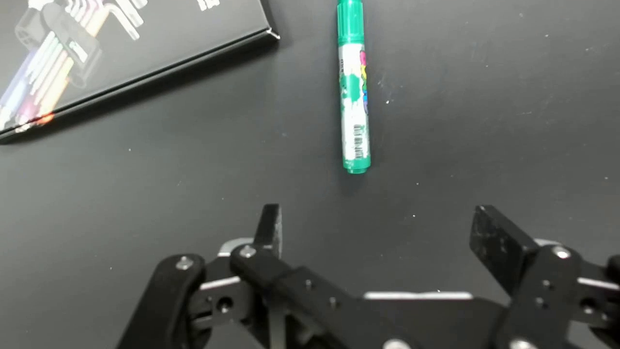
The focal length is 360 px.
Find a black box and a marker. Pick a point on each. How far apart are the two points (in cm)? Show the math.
Black box: at (136, 45), depth ≈ 22.0 cm
Marker: at (355, 96), depth ≈ 23.5 cm
Difference across the image ≈ 14.1 cm
Depth difference = 23.5 − 22.0 = 1.5 cm
Total distance = √(difference across the image² + depth difference²) = √(14.1² + 1.5²) = 14.2 cm
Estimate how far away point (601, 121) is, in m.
0.246
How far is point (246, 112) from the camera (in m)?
0.261
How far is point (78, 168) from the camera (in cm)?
28.2
